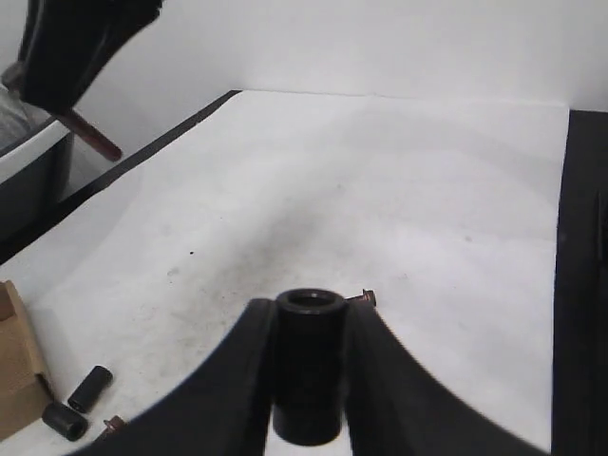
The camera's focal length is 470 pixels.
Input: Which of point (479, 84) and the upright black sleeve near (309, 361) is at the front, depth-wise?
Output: upright black sleeve near (309, 361)
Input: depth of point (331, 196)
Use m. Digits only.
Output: 0.585
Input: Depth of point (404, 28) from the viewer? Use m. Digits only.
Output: 0.712
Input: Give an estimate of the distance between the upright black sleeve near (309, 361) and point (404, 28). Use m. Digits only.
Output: 0.695
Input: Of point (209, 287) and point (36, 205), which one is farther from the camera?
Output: point (36, 205)
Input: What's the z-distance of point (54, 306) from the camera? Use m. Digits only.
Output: 0.476
